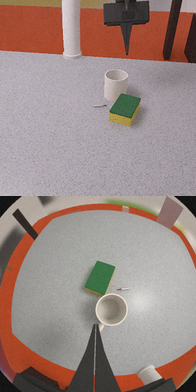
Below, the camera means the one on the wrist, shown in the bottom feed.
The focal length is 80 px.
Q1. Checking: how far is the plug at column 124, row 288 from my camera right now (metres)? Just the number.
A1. 0.260

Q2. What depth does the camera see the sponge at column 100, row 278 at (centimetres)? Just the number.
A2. 24.0

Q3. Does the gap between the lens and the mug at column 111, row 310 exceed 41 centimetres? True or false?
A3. false

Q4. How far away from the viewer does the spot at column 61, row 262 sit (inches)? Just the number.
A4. 12.2

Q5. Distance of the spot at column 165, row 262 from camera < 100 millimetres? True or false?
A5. false

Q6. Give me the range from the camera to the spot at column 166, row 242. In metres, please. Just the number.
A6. 0.312

